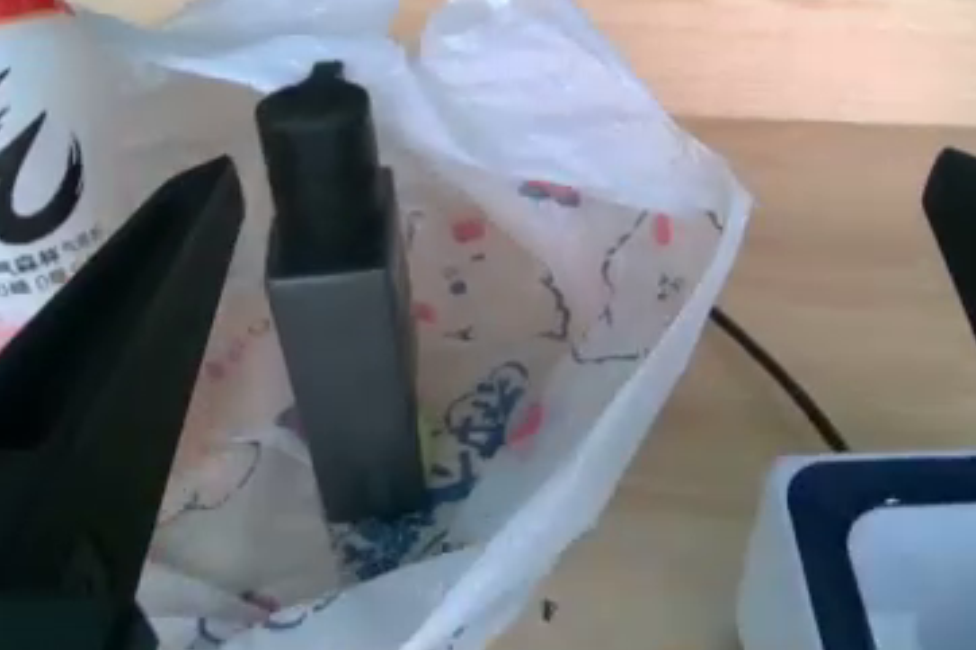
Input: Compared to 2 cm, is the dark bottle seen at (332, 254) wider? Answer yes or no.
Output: Yes
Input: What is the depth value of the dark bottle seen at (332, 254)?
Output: Approx. 23.5 cm
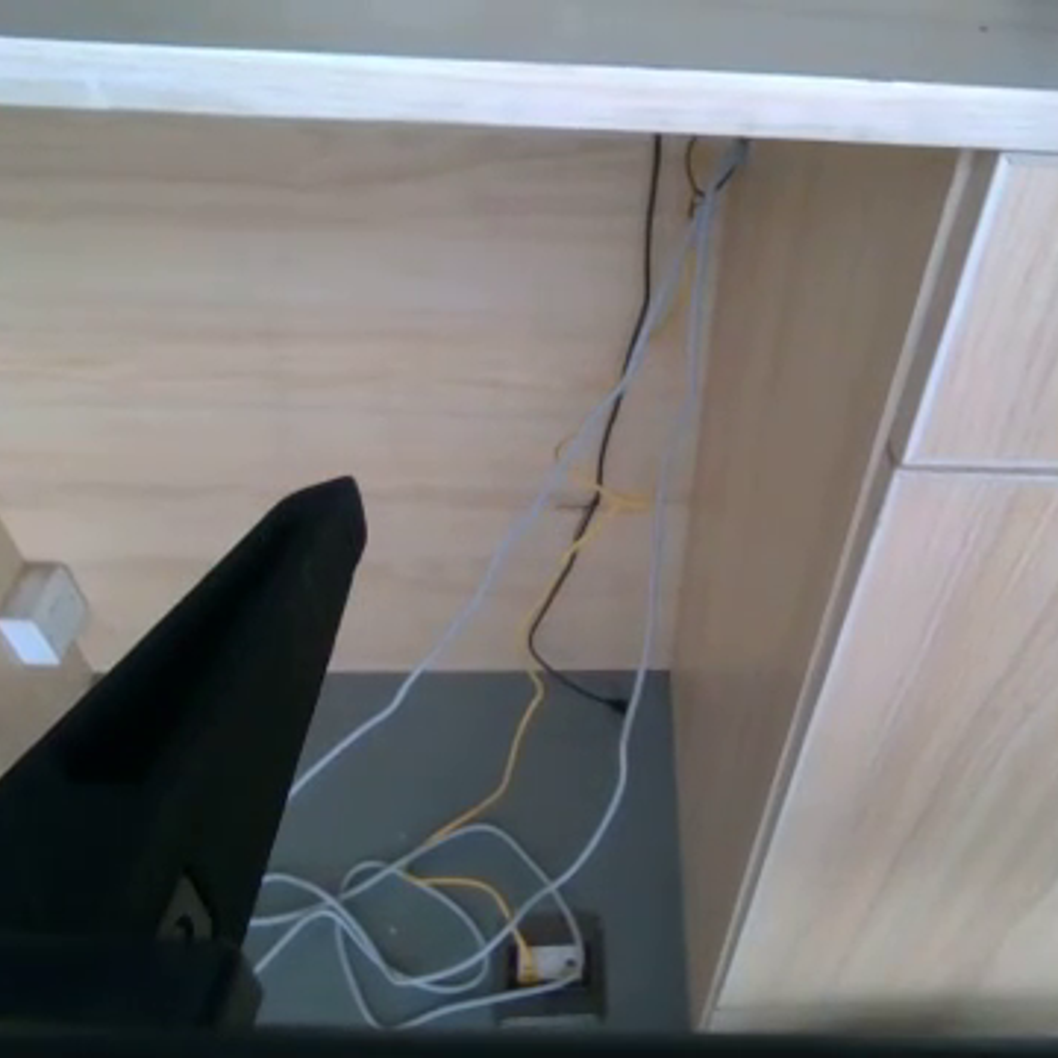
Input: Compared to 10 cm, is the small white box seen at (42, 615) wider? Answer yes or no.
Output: No
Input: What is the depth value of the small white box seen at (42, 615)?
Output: Approx. 108.5 cm
